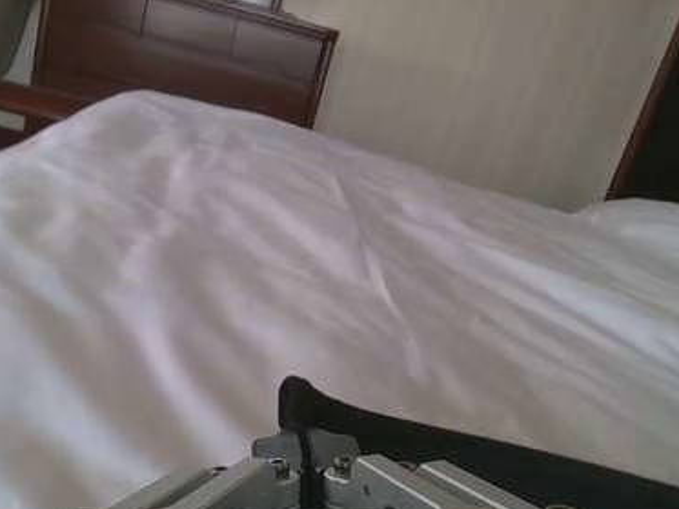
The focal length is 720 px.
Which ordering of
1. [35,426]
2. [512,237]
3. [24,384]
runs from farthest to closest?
[512,237] > [24,384] > [35,426]

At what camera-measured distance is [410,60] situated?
343.6cm

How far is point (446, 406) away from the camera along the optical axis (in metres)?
0.45

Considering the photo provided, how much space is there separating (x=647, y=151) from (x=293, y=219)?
323.4 centimetres

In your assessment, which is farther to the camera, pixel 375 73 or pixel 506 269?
pixel 375 73

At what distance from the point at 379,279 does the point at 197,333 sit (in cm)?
24.8

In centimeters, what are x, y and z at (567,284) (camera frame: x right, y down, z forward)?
(24.4, 3.4, 80.7)

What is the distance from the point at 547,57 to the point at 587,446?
3.32 m

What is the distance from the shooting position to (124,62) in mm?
2808

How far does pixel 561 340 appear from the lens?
0.65 metres

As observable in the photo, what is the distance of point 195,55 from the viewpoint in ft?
9.33

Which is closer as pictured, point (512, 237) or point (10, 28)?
point (512, 237)

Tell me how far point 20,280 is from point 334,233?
36.6 centimetres

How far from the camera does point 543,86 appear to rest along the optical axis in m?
3.56

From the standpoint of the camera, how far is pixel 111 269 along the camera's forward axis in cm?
48.1

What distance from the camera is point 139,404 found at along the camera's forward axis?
33.4 centimetres

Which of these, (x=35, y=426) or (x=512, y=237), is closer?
(x=35, y=426)

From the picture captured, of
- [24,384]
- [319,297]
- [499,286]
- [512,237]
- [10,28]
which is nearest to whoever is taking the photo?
[24,384]

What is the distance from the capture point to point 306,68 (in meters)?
2.92

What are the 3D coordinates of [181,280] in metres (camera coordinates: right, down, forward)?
(-0.113, 0.019, 0.504)

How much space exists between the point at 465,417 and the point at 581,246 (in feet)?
2.44

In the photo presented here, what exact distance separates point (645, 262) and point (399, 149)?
248.9cm

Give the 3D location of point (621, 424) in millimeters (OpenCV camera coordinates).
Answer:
(195, 119, 517)
